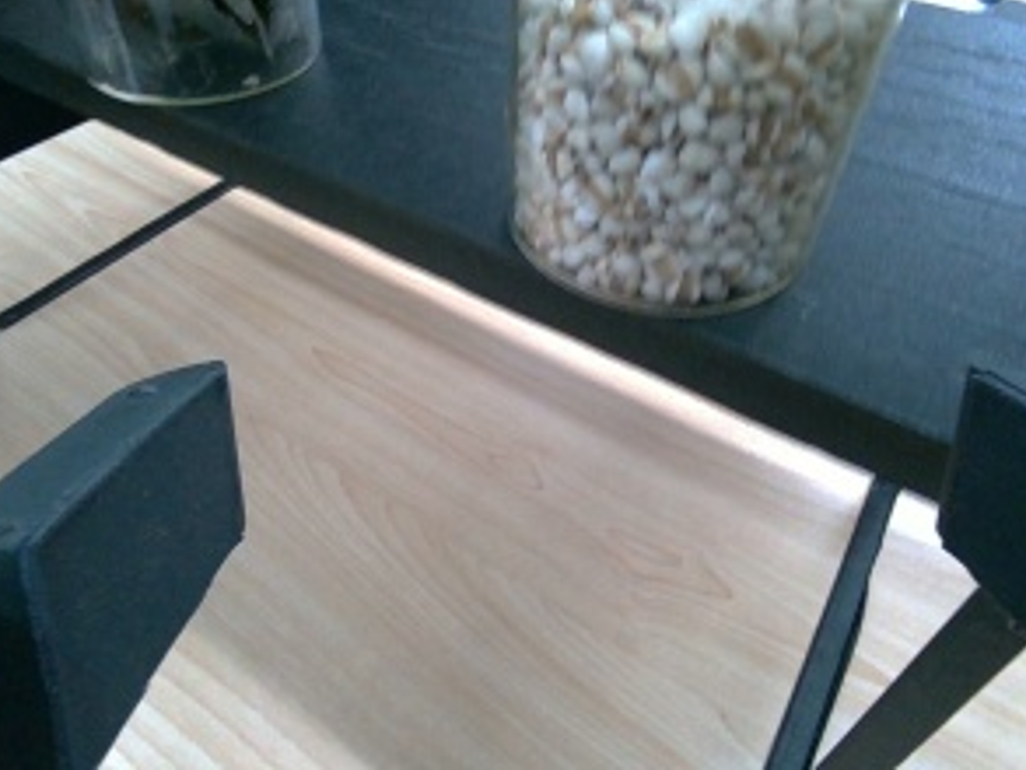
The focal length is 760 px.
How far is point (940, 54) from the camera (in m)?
0.23
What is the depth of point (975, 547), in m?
0.09
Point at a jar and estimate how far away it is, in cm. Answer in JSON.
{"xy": [705, 36], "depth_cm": 11.6}
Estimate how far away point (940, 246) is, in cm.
16.2
